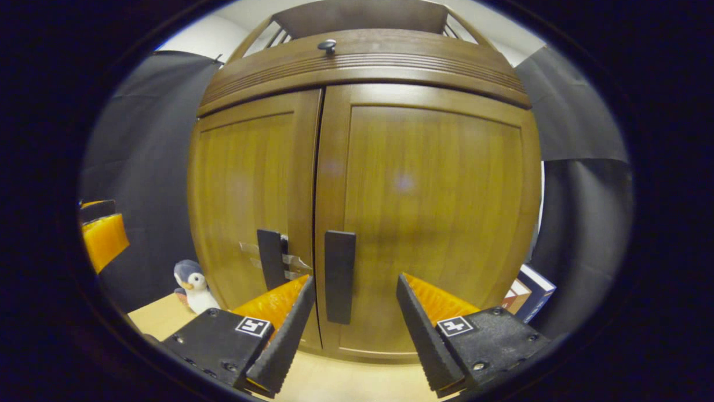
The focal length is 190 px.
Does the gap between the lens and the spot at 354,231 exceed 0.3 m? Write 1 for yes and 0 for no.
0

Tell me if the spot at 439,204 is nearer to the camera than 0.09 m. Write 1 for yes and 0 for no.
0

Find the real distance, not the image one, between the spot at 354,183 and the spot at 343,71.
0.161 m

